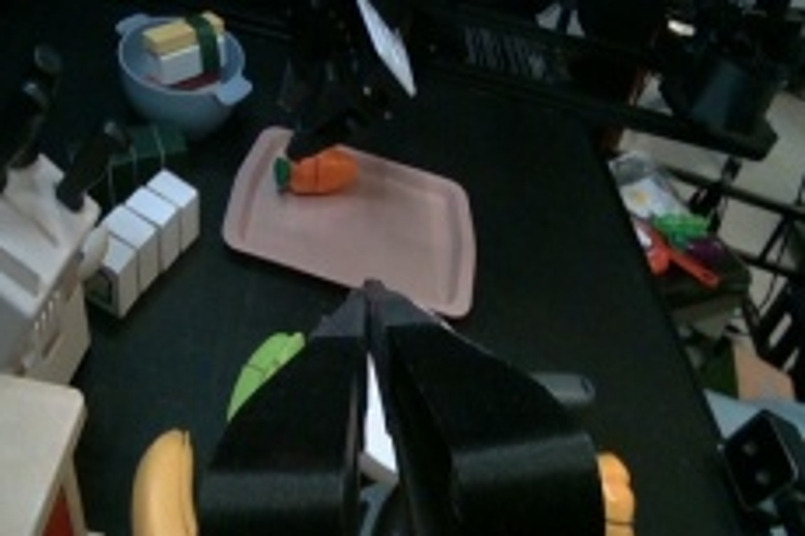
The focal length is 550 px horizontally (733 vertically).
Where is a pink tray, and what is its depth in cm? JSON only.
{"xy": [404, 229], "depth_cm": 51.7}
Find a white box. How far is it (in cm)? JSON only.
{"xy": [166, 183], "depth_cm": 44.4}
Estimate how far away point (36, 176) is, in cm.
29.5
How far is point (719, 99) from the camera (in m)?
0.718
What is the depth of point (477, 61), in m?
0.769
